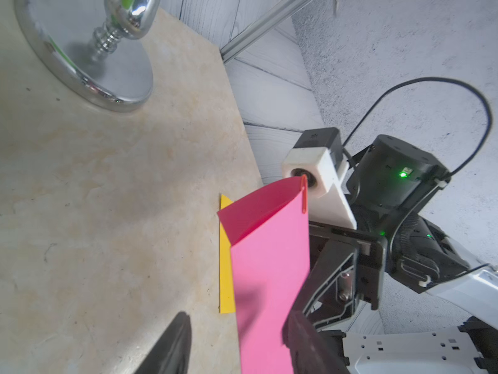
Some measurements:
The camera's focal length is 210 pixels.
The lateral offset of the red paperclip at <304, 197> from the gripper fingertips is 3.9 cm to the right.
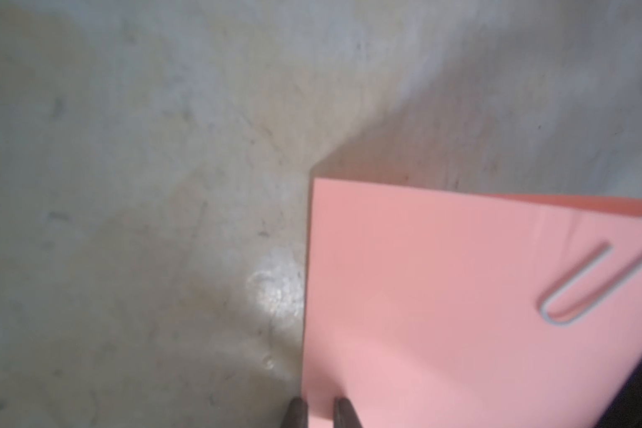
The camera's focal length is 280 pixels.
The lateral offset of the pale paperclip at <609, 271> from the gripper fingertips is 8.7 cm to the right.
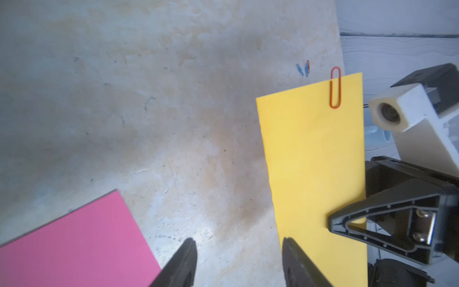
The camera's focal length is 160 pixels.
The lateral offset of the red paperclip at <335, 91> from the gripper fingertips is 7.2 cm to the right.
